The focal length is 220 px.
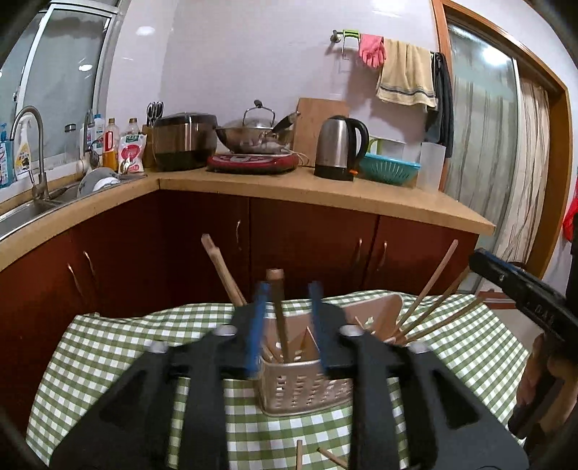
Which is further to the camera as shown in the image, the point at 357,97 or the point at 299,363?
the point at 357,97

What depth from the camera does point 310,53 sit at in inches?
34.28

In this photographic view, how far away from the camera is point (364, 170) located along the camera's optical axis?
2.841 ft

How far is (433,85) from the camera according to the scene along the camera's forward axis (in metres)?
0.73

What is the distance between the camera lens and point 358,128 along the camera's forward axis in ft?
2.17

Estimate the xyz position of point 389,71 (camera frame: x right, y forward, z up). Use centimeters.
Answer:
(47.3, 76.1, 76.6)

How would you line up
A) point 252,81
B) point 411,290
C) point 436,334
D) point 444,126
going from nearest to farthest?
1. point 436,334
2. point 411,290
3. point 444,126
4. point 252,81

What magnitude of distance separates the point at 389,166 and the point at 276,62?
804mm

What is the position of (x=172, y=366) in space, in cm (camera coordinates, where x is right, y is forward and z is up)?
(-4.3, 6.3, -4.9)

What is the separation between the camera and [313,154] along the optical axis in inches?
39.97

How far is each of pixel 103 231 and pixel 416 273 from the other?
3.093ft

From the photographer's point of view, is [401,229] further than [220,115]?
No

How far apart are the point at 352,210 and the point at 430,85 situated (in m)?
0.83

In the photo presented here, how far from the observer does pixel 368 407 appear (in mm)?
45

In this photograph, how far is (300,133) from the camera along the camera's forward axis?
3.325 feet

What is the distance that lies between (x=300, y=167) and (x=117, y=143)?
88.5cm

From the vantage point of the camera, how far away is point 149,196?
2.097 feet

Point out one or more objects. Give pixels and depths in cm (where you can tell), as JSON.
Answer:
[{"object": "kettle", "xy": [340, 148], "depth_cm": 71.6}, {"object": "brown chopstick", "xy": [278, 310]}, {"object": "sink", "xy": [25, 209]}, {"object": "wooden counter", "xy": [325, 187], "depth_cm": 62.9}, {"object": "green checked tablecloth", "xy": [108, 347]}, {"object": "red-brown cabinet", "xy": [307, 238], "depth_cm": 64.1}]
